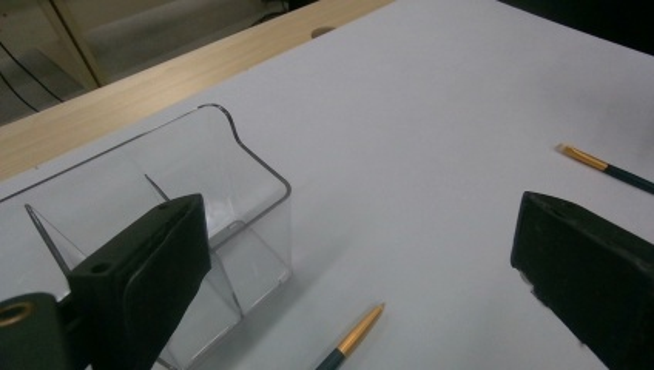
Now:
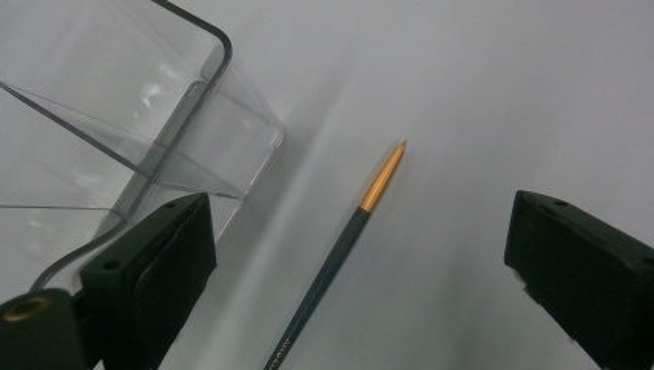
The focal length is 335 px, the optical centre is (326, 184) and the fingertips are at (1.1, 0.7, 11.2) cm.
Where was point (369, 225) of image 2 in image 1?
out of view
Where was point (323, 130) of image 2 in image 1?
[320, 279]
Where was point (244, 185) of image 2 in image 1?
[246, 305]
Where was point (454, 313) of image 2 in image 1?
out of view
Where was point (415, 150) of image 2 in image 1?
[391, 313]
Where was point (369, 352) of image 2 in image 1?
out of view
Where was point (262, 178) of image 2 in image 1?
[263, 303]
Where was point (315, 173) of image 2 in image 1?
[306, 310]
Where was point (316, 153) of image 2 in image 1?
[311, 295]
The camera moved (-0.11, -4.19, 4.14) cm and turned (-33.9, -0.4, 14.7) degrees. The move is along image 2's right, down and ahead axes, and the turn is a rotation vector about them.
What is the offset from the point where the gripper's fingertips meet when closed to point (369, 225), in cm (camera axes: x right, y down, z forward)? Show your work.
In image 1: out of view, so can't triangulate
Estimated depth ≈ 16.8 cm
Right of the camera = (x - centre x) * depth / focal length = (369 - 326) * 16.8 / 335 = 2.2 cm
Down from the camera = (y - centre y) * depth / focal length = (225 - 184) * 16.8 / 335 = 2.1 cm
Offset = (right, down, depth) - fingertips = (2.2, 2.1, 16.8) - (1.1, 0.7, 11.2) = (1.1, 1.4, 5.6) cm
Is that point where the fingertips would close? no
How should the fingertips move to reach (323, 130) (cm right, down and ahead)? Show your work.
In image 1: (320, 279)
Lens distortion: small
Corrected for the turn = (320, 279) rotated by (33.9, 0.4, -14.7) degrees = (321, 75)
Shift in y = 75 - 130 = -55 px
Pixels from centre = 75 - 184 = -109 px
Depth = (focal length * move down - pixels from centre * move ahead) / shift = (335 * (-4.19) - (-109) * 4.14) / (-55) = (-1403.65 - (-451.26)) / (-55) = -952.39 / (-55) = 17.3 cm
Right of the camera = (x - centre x) * depth / focal length = (323 - 326) * 17.3 / 335 = -0.2 cm
Down from the camera = (y - centre y) * depth / focal length = (130 - 184) * 17.3 / 335 = -2.8 cm
Offset = (right, down, depth) - fingertips = (-0.2, -2.8, 17.3) - (1.1, 0.7, 11.2) = (-1.3, -3.5, 6.1) cm
Is that point where the fingertips would close? no
